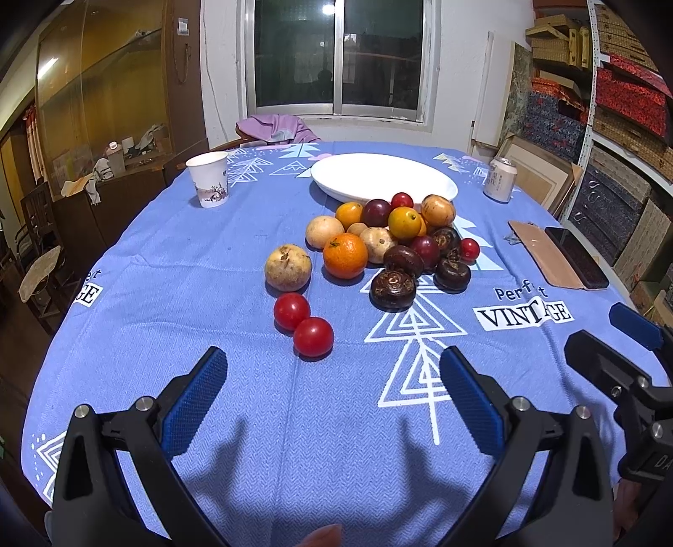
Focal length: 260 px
To move the paper cup away from the middle of the image, do I slide it right or left? Return JSON. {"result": "left"}
If the photo were rotated a quarter turn clockwise, would the paper cup end up nearer the bottom or top? Return JSON. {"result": "top"}
